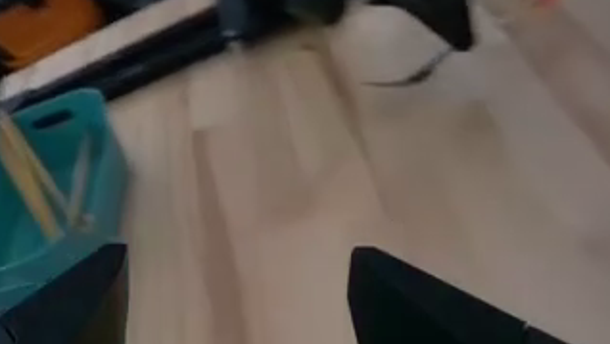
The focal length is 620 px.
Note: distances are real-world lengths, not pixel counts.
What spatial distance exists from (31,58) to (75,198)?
221.1 centimetres

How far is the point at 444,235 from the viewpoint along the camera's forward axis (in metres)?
0.419

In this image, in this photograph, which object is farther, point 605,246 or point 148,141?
point 148,141

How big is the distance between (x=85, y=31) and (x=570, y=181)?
2428 mm

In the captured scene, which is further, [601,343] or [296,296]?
[296,296]

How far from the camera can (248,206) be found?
0.494 m

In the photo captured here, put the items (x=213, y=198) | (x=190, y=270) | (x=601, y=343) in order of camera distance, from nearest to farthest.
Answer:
(x=601, y=343)
(x=190, y=270)
(x=213, y=198)

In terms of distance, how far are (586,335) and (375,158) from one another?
0.190 m

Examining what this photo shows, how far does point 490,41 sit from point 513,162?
0.443 ft

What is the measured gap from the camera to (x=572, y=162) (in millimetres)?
427

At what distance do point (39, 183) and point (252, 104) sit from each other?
210 mm

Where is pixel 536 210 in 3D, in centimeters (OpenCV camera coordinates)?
(13.9, 2.4, 41.2)

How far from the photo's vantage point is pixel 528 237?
0.401 metres

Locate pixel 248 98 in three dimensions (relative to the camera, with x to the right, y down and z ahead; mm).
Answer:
(-56, -70, 595)

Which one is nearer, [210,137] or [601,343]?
[601,343]

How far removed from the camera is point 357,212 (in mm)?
456

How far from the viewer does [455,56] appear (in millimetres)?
536

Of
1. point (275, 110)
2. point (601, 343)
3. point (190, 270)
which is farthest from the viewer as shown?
point (275, 110)

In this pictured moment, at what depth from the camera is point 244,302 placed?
1.416 ft

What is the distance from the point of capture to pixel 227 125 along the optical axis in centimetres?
57.8

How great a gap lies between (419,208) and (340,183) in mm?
66

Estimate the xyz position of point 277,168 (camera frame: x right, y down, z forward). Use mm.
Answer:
(-25, -3, 515)

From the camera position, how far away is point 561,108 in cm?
46.2
